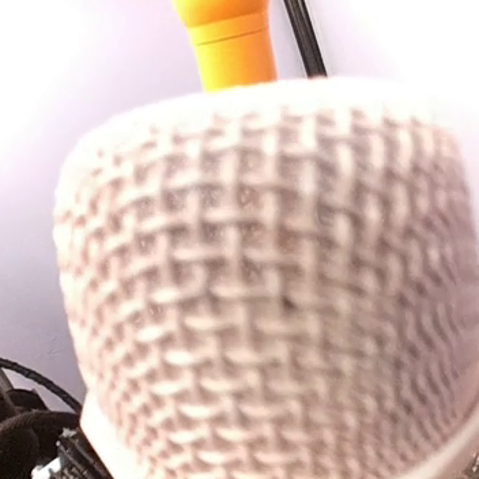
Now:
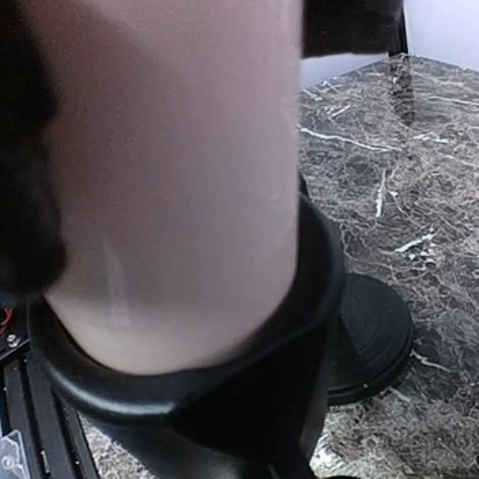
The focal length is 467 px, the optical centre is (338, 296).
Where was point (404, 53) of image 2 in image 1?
hidden
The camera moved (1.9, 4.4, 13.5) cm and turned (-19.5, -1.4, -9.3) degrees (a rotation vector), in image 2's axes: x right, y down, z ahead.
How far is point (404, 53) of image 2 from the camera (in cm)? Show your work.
In image 1: hidden, so can't triangulate
Depth by eye ≈ 79.4 cm
